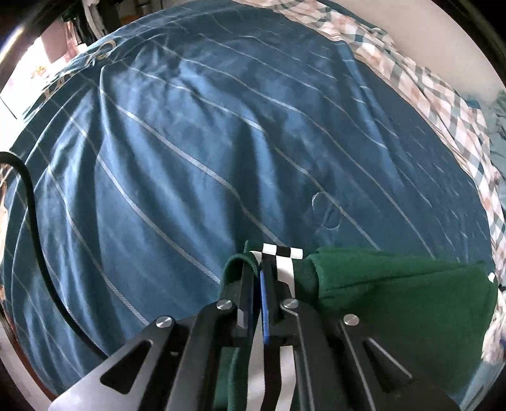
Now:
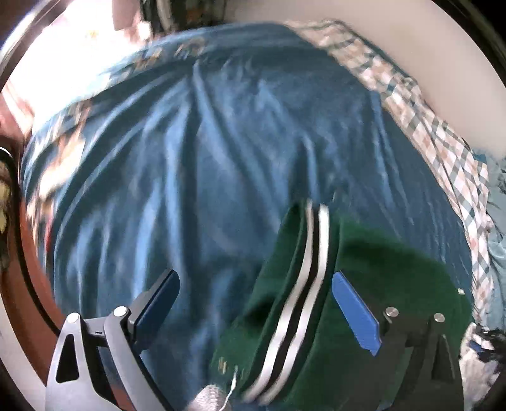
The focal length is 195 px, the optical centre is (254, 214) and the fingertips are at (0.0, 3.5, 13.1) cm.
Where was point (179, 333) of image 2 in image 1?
out of view
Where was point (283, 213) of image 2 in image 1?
[223, 260]
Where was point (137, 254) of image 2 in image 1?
[68, 341]
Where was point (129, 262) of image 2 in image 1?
[66, 350]
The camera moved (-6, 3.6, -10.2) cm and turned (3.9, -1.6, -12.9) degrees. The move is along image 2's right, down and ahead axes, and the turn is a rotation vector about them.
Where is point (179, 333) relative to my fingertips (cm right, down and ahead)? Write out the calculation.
Match in image 1: out of view, so can't triangulate
Depth ≈ 16.1 cm
Right of the camera ≈ -7.7 cm
Down from the camera ≈ 12.2 cm
From the fingertips = (right, down, depth) - fingertips = (-7.7, 12.2, 16.1) - (0.0, 3.5, 13.1) = (-7.7, 8.7, 3.0) cm
Between the fingers? no
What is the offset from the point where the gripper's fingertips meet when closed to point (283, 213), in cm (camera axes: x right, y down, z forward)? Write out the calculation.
Match in image 1: (223, 260)
Lens distortion: small
Without the rotation = (223, 260) rotated by (-3.9, 1.6, 12.9) degrees = (217, 266)
Parallax in x = 217 - 283 = -66 px
Pixels from centre = 217 - 254 = -37 px
Depth = (focal length · move right - pixels from centre · move ahead) / parallax = (195 · (-6) - (-37) · (-10.2)) / (-66) = (-1170 - 377.4) / (-66) = -1547.4 / (-66) = 23.4 cm
Right of the camera ≈ 3.4 cm
Down from the camera ≈ 0.0 cm
From the fingertips = (right, down, depth) - fingertips = (3.4, 0.0, 23.4) - (0.0, 3.5, 13.1) = (3.4, -3.5, 10.3) cm
Between the fingers? no
